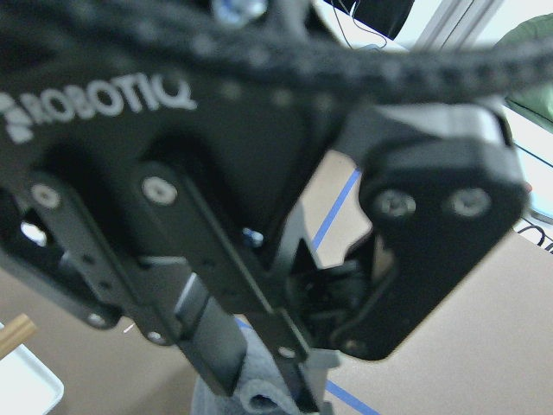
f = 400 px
[request] The surface at 274,355 vs the surface at 87,393: is the first one farther from the camera?
[a] Yes
[b] No
[reply] b
[request] Please estimate how far the surface at 87,393 lies from the surface at 41,290.
[a] 48.5 cm
[b] 27.1 cm
[reply] b
[request] what is distance between the surface at 142,376 and the surface at 418,120
[a] 17.3 cm
[b] 35.4 cm
[reply] b
[request] Where along the depth axis is the surface at 41,290, counting from the camera?
[a] 53.5 cm
[b] 10.5 cm
[c] 31.1 cm
[d] 18.1 cm
[reply] b
[request] For this image, is the surface at 432,202 less than 10 cm away from the camera?
[a] Yes
[b] No
[reply] a
[request] Tell me the distance from the viewpoint to the surface at 142,376.
[a] 34.5 cm
[b] 51.8 cm
[c] 77.8 cm
[reply] a
[request] Let me know the depth of the surface at 418,120.
[a] 3.4 cm
[b] 6.0 cm
[c] 1.9 cm
[d] 1.1 cm
[reply] b
[request] Need depth of the surface at 350,266 from the camera.
[a] 21.0 cm
[b] 9.8 cm
[c] 2.1 cm
[d] 4.5 cm
[reply] b
